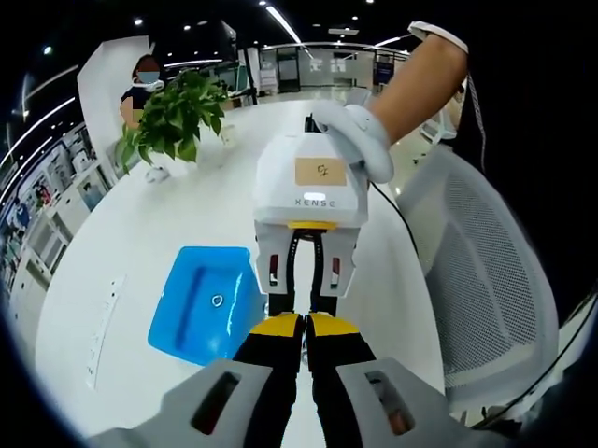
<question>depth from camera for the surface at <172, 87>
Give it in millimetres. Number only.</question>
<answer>383</answer>
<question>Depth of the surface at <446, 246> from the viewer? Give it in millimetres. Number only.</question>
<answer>281</answer>
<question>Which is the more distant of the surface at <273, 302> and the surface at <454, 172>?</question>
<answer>surface at <454, 172></answer>
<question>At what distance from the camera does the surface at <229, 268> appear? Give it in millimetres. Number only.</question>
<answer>292</answer>
